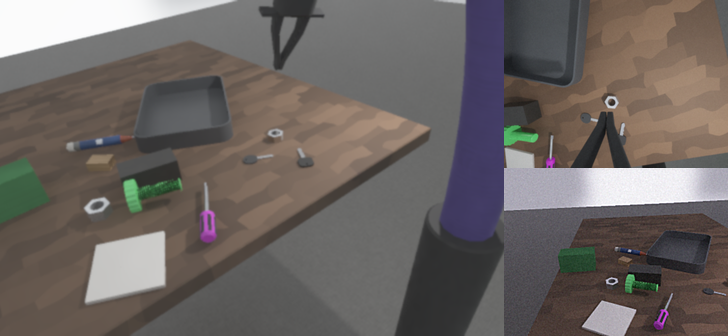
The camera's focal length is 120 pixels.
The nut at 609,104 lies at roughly 0.25 m from the camera.
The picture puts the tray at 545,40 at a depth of 0.25 m.
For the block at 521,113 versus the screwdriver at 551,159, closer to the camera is the block.
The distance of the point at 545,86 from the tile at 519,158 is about 0.24 m.
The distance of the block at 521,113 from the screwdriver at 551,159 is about 0.15 m.
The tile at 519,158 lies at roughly 0.33 m from the camera.
